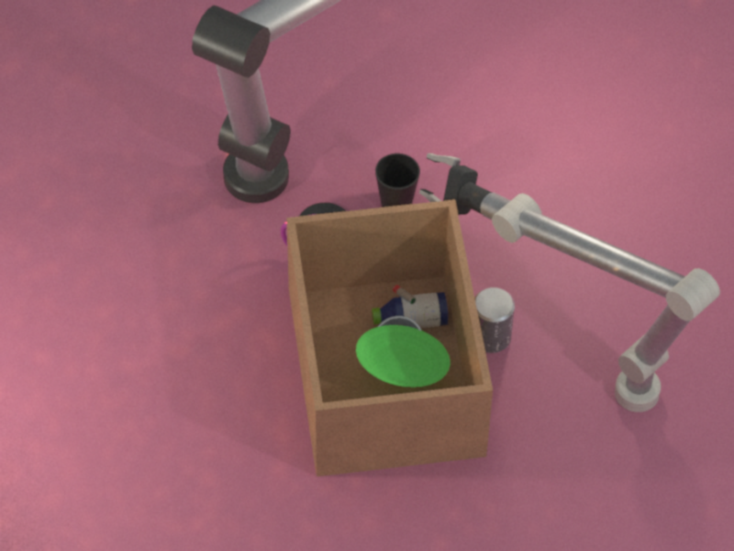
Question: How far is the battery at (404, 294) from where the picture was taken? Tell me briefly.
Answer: Approximately 4.43 metres.

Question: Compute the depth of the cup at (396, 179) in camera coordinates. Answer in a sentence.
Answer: I'd estimate 4.62 metres.

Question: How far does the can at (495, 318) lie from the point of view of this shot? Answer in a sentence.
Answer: It's about 4.35 metres away.

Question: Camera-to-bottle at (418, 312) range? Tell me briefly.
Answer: About 4.42 metres from the camera.

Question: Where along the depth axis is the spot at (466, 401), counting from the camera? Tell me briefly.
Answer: Approximately 4.16 metres.

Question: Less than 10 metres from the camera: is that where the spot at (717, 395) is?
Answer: yes

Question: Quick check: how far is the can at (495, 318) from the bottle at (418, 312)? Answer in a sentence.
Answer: I get 0.15 metres.

